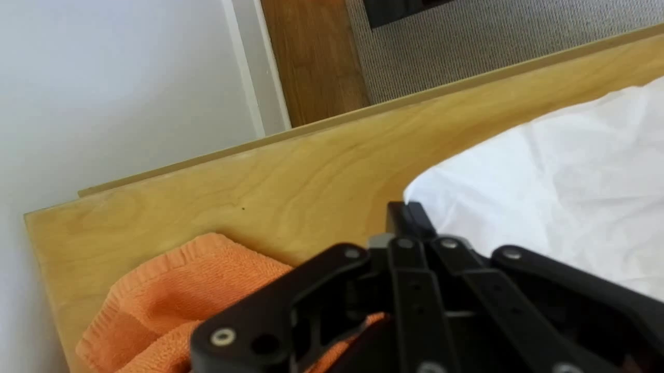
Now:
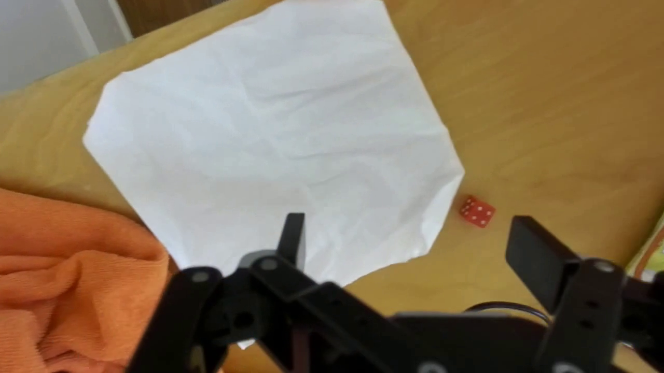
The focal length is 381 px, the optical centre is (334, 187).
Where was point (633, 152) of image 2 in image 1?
out of view
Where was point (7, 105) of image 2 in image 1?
[266, 159]
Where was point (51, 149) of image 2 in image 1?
[299, 210]
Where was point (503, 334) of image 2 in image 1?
on the gripper
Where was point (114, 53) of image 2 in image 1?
[395, 115]
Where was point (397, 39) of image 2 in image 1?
out of view
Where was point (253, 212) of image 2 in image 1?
hidden
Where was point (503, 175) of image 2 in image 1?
out of view
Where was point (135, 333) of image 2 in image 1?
out of view
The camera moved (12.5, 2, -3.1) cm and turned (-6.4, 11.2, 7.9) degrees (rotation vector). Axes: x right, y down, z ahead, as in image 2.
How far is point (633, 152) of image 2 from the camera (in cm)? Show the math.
In image 1: out of view, so can't triangulate
Depth ≈ 25.8 cm
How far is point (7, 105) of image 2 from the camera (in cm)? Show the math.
In image 1: (266, 159)
Lens distortion: small
With the camera's turn undone = (266, 159) rotated by (6.4, -11.2, -7.9) degrees = (177, 129)
Shift in x = 177 − 7 = 170 px
Pixels from centre = 177 − 334 = -157 px
Depth = (focal length × move right − pixels from centre × move ahead) / shift = (381 × 12.5 − (-157) × (-3.1)) / 170 = (4762.5 − 486.7) / 170 = 4275.8 / 170 = 25.2 cm
